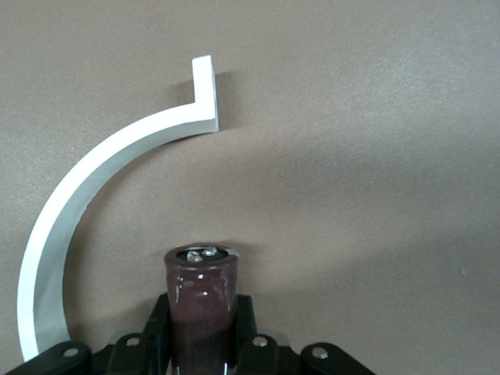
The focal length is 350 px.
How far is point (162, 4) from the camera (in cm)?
15.2
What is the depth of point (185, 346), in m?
0.130
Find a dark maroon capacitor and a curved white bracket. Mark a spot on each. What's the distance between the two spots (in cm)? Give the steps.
Dark maroon capacitor: pixel (200, 271), depth ≈ 12.5 cm
Curved white bracket: pixel (42, 324), depth ≈ 13.9 cm
Difference in the image plane ≈ 7.0 cm
Depth difference = 13.9 - 12.5 = 1.4 cm
Distance = sqrt(difference in the image plane^2 + depth difference^2) = sqrt(7.0^2 + 1.4^2) = 7.1 cm
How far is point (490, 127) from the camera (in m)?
0.156
